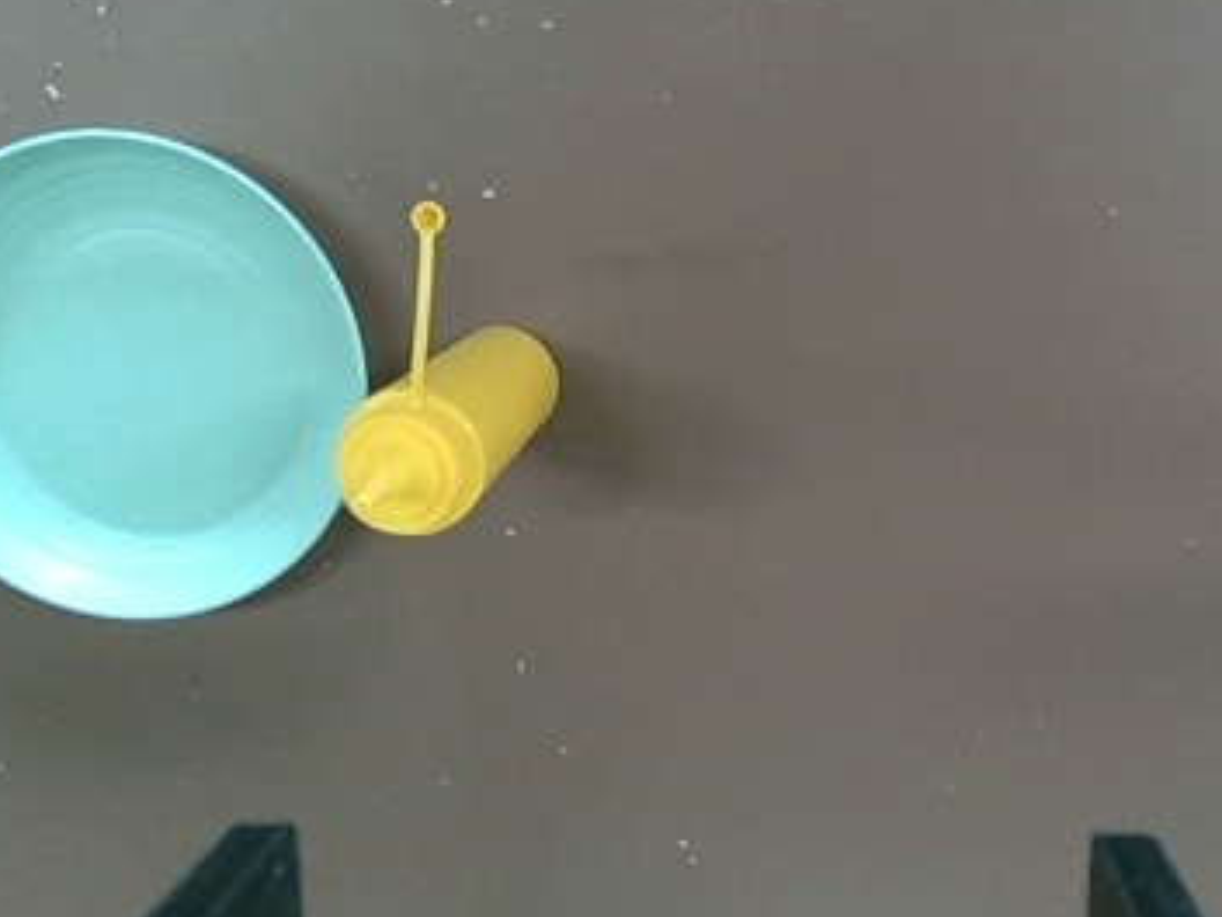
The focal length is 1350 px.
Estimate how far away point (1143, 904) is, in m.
0.129
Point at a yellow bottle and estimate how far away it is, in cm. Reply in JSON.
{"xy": [435, 435], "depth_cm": 40.7}
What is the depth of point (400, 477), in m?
0.408
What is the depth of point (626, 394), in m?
0.559
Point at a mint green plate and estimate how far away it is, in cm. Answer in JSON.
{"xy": [112, 335], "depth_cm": 55.0}
